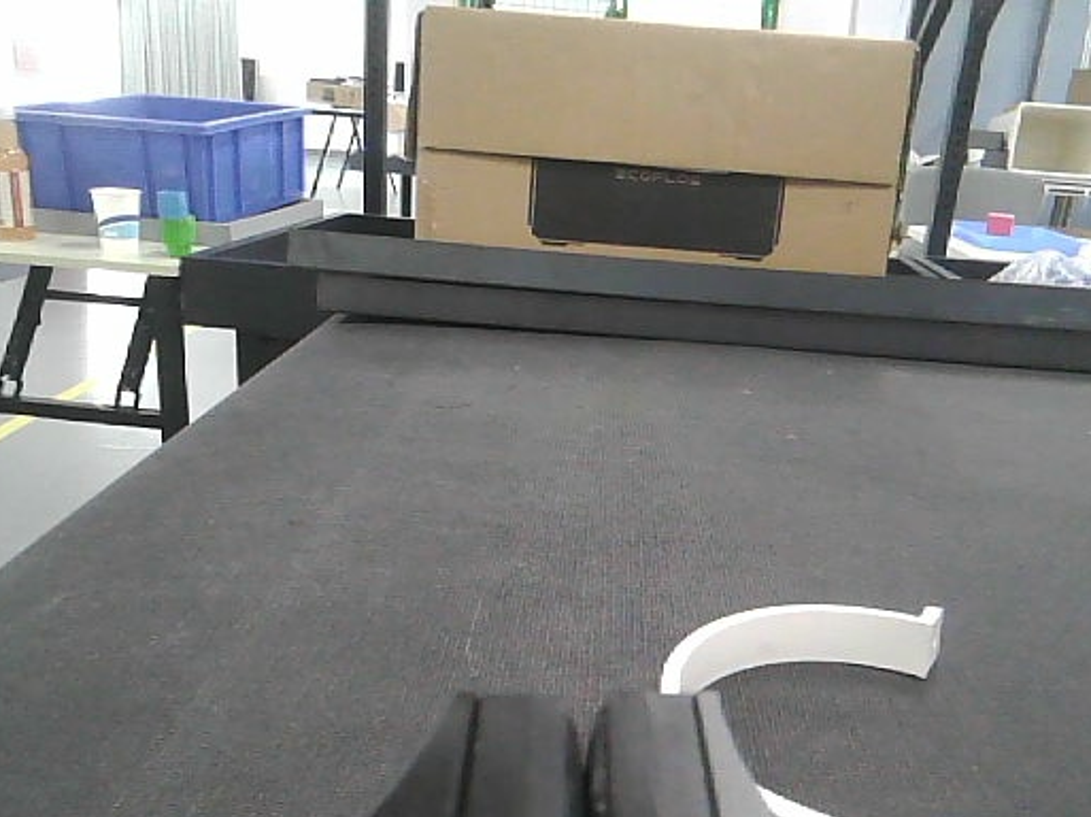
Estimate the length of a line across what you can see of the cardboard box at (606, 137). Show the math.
True size: about 44.6 cm
Edges: (417, 123), (898, 159)
Apparent size = sqrt((898 - 417)^2 + (159 - 123)^2) = 482 px
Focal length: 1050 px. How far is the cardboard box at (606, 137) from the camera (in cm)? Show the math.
Distance from the camera = focal length * true size / apparent size = 1050 * 44.6 / 482 = 97.2 cm
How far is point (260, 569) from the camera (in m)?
0.51
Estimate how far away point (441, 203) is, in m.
0.99
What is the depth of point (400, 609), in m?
0.47
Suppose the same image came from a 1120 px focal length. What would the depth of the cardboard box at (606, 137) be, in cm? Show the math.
Distance from the camera = focal length * true size / apparent size = 1120 * 44.6 / 482 = 103.6 cm
